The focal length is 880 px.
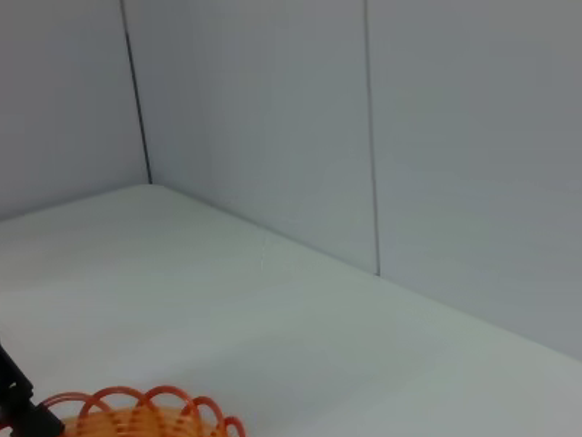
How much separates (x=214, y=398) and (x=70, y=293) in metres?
0.211

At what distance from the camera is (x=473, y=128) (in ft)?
1.802

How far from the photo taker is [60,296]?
0.682m

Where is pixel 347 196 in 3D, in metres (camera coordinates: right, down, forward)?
(0.044, -0.017, 0.683)

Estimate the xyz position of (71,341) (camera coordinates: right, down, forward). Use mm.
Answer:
(-151, 85, 607)

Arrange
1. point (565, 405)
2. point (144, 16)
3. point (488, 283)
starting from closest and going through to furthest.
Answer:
point (565, 405)
point (488, 283)
point (144, 16)

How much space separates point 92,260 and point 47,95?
0.797 feet

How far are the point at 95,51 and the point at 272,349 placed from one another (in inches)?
18.89

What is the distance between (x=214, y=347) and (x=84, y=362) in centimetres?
8.5

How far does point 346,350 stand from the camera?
55.6 centimetres

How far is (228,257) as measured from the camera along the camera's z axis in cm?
72.2

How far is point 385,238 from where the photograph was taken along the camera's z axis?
657mm

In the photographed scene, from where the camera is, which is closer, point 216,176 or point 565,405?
point 565,405

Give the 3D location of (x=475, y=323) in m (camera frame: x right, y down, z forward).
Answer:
(0.122, 0.069, 0.576)

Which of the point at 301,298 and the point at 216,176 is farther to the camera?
the point at 216,176

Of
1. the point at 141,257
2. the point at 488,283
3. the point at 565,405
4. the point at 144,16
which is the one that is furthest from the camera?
the point at 144,16

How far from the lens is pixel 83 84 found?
0.927 m

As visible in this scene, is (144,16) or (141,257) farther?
(144,16)

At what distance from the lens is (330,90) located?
663 mm

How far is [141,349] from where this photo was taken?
586 millimetres

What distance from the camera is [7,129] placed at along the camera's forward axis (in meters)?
0.895

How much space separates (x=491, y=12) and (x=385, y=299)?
212 mm

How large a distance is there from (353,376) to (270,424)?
0.066 metres
